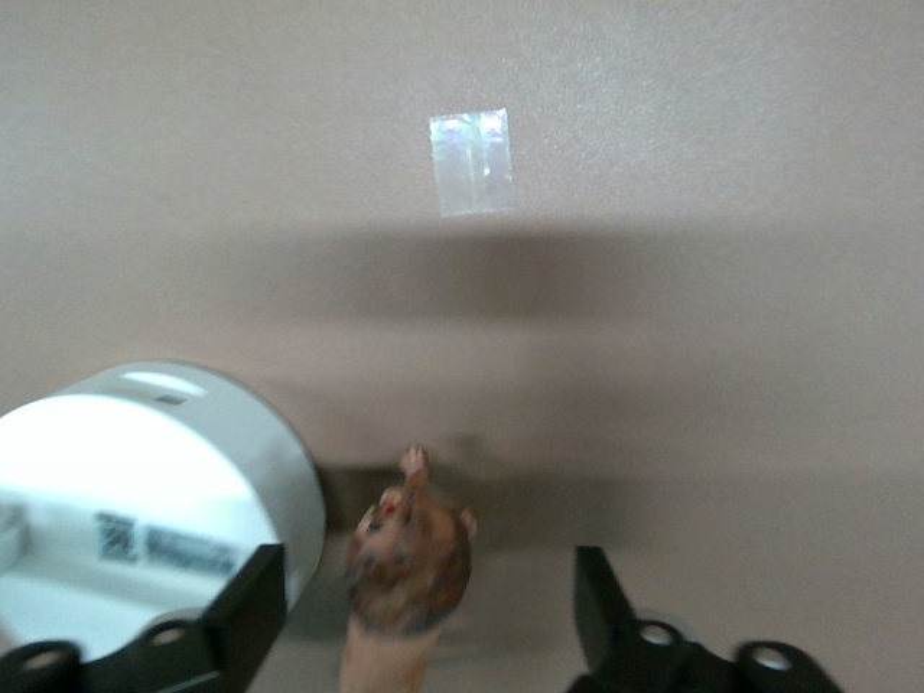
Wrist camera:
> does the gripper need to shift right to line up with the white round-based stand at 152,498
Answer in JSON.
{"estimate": false}
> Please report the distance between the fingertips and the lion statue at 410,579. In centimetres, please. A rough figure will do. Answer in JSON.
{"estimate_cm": 2}
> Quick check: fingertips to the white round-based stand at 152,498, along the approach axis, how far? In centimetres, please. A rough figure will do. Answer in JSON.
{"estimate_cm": 2}
